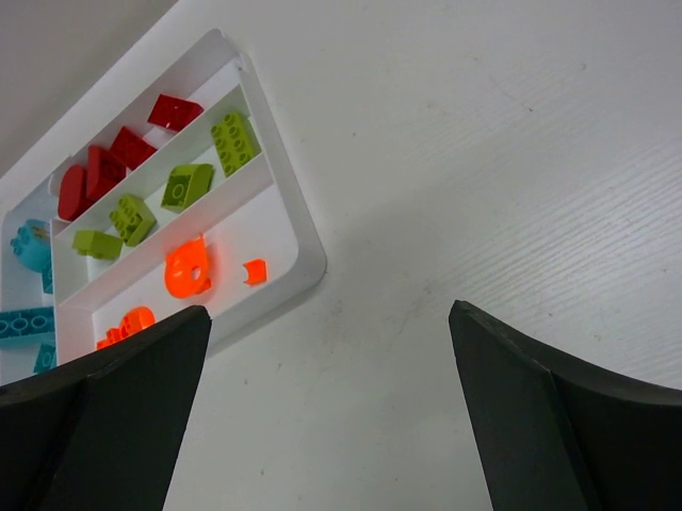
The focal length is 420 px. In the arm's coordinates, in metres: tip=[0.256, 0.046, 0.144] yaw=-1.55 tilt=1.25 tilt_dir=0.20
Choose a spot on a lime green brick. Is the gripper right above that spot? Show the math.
Lime green brick: pixel (133, 220)
Going straight down, the gripper lands at: (439, 349)
Gap right in the image ≈ -0.267 m
Gap up in the image ≈ 0.132 m
Image right, in the arm's axes = (cos(yaw), sin(yaw)) = (cos(-1.55), sin(-1.55)) = (0.021, -1.000)
Image up, in the arm's axes = (-sin(yaw), cos(yaw)) = (1.000, 0.021)
Move = gap right × image right + gap up × image up = -0.267 × (0.021, -1.000) + 0.132 × (1.000, 0.021) = (0.126, 0.270) m
New position = tip + move = (0.256, 0.046) + (0.126, 0.270) = (0.382, 0.316) m
Distance to move = √(0.126² + 0.270²) = 0.298 m
Lined up (within 0.02 m)? 0.298 ≥ 0.02, so no
